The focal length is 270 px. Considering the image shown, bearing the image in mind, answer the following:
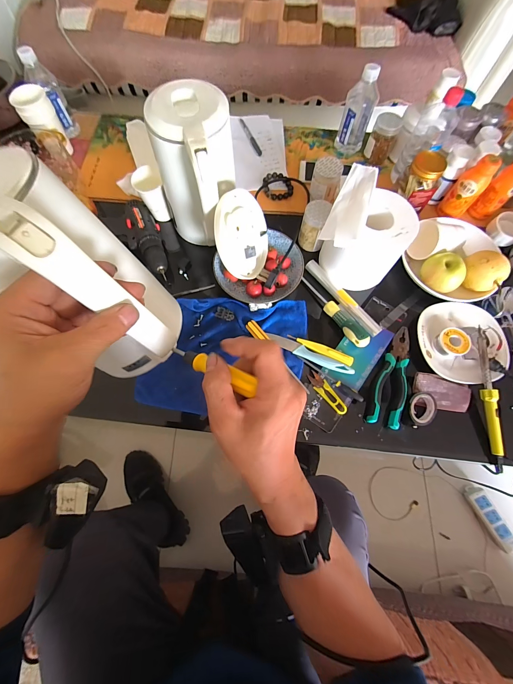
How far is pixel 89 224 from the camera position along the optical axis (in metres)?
0.248

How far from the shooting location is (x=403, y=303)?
573 mm

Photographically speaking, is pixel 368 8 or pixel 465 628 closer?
pixel 465 628

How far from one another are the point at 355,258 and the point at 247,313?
0.217 metres

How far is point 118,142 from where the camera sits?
0.694 metres

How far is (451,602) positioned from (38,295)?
99.3cm

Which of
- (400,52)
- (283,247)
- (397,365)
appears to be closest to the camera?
(397,365)

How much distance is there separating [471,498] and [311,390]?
0.699 metres

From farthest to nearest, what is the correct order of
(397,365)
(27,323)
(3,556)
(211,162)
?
(397,365), (211,162), (3,556), (27,323)

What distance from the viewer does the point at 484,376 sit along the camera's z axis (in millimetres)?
486

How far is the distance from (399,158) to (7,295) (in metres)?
0.758

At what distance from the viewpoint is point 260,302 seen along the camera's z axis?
0.534 meters

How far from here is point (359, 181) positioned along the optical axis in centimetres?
51.1

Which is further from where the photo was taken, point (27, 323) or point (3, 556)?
point (3, 556)

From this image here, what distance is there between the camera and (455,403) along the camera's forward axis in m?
0.485

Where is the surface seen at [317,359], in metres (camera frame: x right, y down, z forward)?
(0.114, 0.035, 0.511)

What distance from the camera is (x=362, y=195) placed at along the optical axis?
0.492 m

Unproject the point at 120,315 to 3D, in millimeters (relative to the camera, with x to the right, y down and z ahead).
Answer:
(-104, -19, 208)

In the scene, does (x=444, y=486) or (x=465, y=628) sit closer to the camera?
(x=465, y=628)

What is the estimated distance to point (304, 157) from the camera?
0.693 meters

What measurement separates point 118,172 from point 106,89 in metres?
0.699

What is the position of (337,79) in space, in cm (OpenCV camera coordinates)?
(28.2, -91.0, 101.2)

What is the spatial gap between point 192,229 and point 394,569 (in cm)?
100.4
